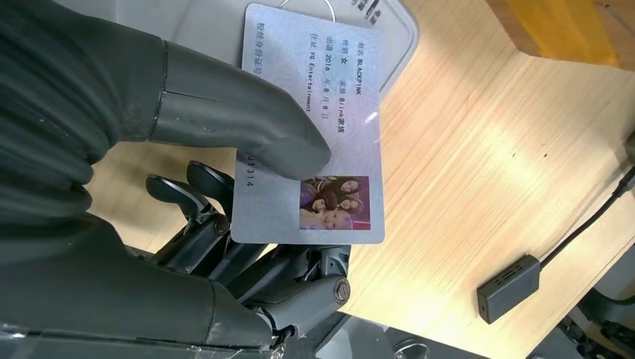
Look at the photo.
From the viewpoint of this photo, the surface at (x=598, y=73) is 11.0 inches away.
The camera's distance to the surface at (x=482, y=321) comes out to 14.3 inches.
